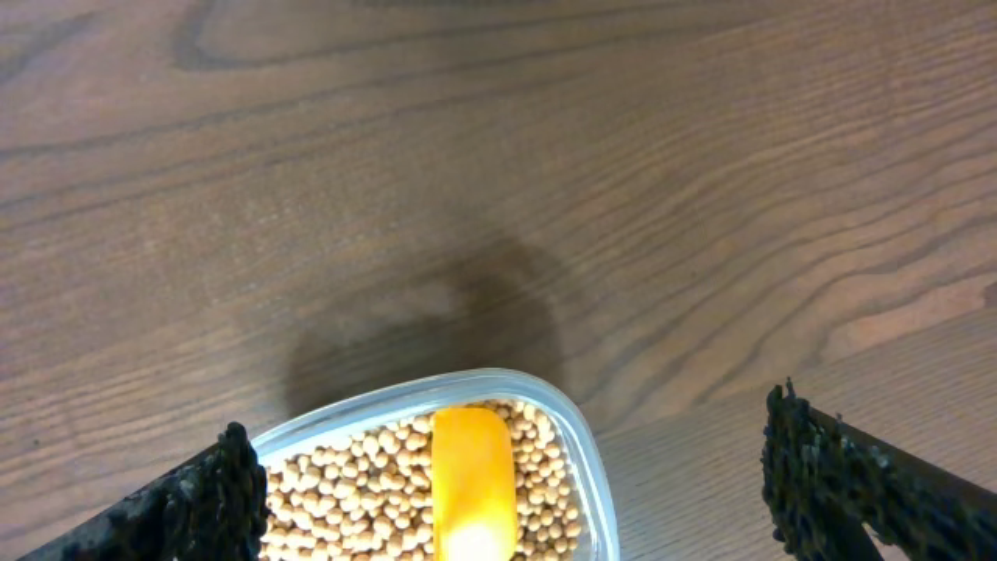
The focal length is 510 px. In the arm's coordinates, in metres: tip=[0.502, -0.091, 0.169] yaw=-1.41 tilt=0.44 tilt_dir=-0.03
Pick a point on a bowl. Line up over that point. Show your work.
Bowl: at (365, 412)
Where the gripper would land: (471, 364)
Gap right in the image ~ -0.042 m
Gap up in the image ~ -0.018 m
Image right, in the arm's axes = (cos(yaw), sin(yaw)) = (cos(-1.41), sin(-1.41)) = (0.160, -0.987)
Image up, in the arm's axes = (-sin(yaw), cos(yaw)) = (0.987, 0.160)
Move = gap right * image right + gap up * image up = -0.042 * (0.160, -0.987) + (-0.018) * (0.987, 0.160) = (-0.024, 0.039) m
Goal = tip + move = (0.502, -0.091) + (-0.024, 0.039) = (0.478, -0.052) m
Length of the move = sqrt((-0.024)**2 + 0.039**2) = 0.046 m
Lined up already (within 0.02 m)? 0.046 >= 0.02, so no
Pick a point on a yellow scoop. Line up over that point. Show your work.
Yellow scoop: at (472, 441)
Where the gripper would land: (471, 364)
Gap right in the image ~ 0.000 m
Gap up in the image ~ -0.026 m
Image right, in the arm's axes = (cos(yaw), sin(yaw)) = (cos(-1.41), sin(-1.41)) = (0.160, -0.987)
Image up, in the arm's axes = (-sin(yaw), cos(yaw)) = (0.987, 0.160)
Move = gap right * image right + gap up * image up = 0.000 * (0.160, -0.987) + (-0.026) * (0.987, 0.160) = (-0.026, -0.004) m
Goal = tip + move = (0.502, -0.091) + (-0.026, -0.004) = (0.476, -0.095) m
Length of the move = sqrt((-0.026)**2 + (-0.004)**2) = 0.026 m
Lined up already (within 0.02 m)? 0.026 >= 0.02, so no
